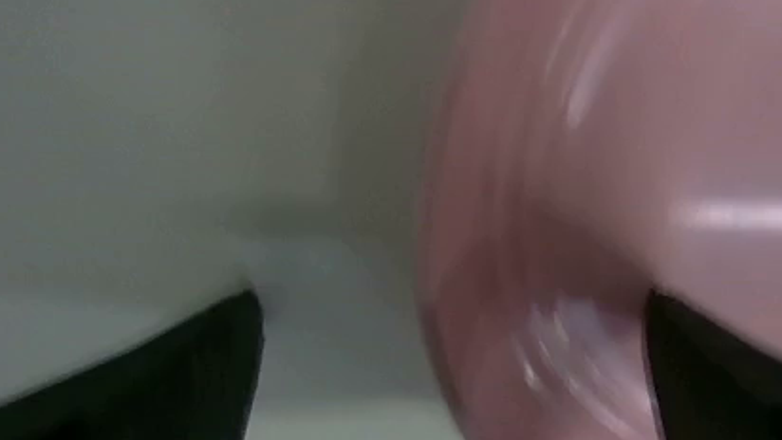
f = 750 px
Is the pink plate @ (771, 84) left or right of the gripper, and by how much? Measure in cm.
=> right: 5.5 centimetres
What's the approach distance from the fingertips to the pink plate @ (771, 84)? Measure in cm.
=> about 1.4 centimetres
